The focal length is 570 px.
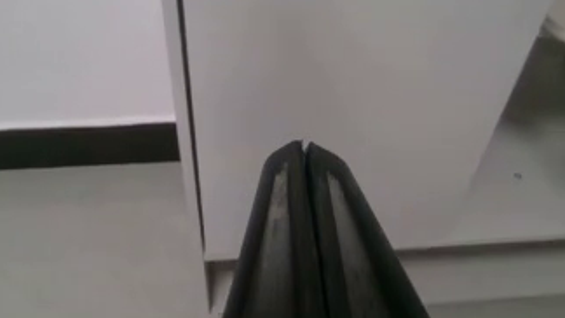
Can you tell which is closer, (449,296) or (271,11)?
(271,11)

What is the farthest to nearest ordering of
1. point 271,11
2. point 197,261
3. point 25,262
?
point 25,262, point 197,261, point 271,11

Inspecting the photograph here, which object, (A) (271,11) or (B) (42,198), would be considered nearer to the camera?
(A) (271,11)

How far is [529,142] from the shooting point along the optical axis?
74.8cm

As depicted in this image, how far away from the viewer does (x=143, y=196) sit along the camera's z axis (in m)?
0.829

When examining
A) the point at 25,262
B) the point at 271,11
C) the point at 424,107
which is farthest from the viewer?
the point at 25,262

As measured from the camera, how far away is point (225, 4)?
390mm

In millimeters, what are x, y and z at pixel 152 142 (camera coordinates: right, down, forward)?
(-197, -24, 840)

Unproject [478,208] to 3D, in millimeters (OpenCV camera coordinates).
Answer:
(229, 59, 678)

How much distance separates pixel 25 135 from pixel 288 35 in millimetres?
543

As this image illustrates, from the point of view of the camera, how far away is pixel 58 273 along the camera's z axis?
745 mm

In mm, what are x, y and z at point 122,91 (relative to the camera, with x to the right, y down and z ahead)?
(-225, -93, 786)

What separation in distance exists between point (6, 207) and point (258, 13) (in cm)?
58.6

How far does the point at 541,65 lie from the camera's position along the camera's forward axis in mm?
833

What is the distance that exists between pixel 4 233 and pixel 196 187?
1.375 feet

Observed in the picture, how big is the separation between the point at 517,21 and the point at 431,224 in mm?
248

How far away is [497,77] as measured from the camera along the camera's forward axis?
469 millimetres

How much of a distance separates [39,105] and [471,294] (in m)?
0.650

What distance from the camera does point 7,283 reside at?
72.9 cm

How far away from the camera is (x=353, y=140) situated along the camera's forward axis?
0.501 metres

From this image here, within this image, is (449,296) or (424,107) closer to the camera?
(424,107)

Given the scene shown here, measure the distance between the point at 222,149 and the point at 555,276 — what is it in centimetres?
55.4

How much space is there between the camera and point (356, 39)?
0.427 m
